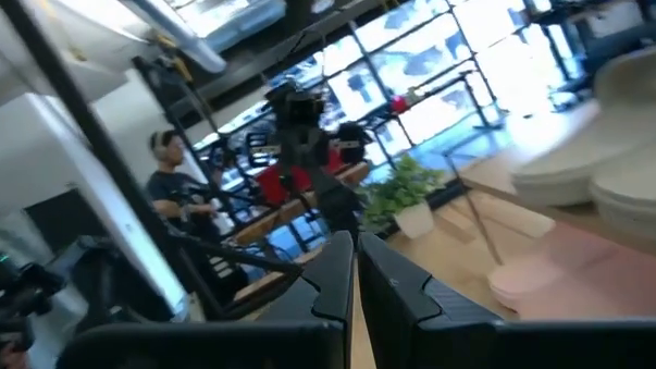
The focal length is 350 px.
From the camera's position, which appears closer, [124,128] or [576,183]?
[576,183]

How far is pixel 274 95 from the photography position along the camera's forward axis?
59.8 centimetres

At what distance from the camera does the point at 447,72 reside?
354.7 centimetres

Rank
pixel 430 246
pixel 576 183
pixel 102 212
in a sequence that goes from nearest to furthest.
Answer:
1. pixel 576 183
2. pixel 430 246
3. pixel 102 212

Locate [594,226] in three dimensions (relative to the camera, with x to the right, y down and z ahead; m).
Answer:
(0.163, 0.026, 0.213)

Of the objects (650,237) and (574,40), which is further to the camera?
(574,40)

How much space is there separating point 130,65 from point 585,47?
12.637ft

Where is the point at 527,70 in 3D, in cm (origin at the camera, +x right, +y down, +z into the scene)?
(191.3, -109.7, 336.8)

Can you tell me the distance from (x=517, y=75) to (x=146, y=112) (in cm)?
346.2

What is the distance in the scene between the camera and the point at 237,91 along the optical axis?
3.92 meters

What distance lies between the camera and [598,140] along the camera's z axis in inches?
9.90

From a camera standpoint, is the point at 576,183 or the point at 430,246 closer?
the point at 576,183

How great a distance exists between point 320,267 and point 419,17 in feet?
12.88

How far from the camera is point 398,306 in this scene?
6.9cm

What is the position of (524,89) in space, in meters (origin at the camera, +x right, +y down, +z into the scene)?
(1.919, -0.922, 3.418)

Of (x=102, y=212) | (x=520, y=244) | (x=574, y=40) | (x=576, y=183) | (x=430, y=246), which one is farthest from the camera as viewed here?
(x=102, y=212)

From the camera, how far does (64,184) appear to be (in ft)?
10.60

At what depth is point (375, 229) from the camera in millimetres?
756

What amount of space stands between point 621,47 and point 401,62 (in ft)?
5.82

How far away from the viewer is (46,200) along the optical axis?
128.23 inches

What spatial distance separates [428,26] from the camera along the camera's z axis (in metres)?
3.51

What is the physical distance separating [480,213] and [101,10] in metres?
3.15

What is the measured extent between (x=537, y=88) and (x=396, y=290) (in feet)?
13.09
